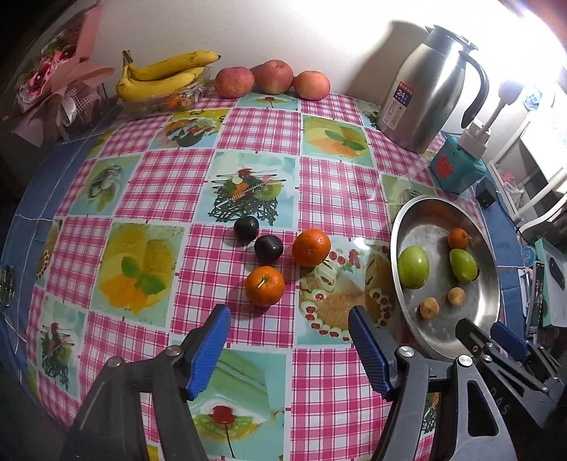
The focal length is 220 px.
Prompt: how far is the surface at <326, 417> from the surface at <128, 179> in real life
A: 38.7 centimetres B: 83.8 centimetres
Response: A

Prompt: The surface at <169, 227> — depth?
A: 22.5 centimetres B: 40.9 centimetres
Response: A

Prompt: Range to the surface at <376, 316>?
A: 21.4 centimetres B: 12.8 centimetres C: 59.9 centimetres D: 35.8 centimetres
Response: A

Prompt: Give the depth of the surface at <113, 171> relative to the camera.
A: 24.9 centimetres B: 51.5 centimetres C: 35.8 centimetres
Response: A

